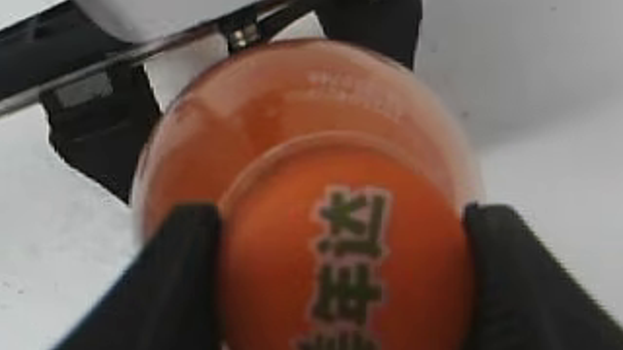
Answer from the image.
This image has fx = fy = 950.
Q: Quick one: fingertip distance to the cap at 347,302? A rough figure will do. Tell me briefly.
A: That's about 2 cm.
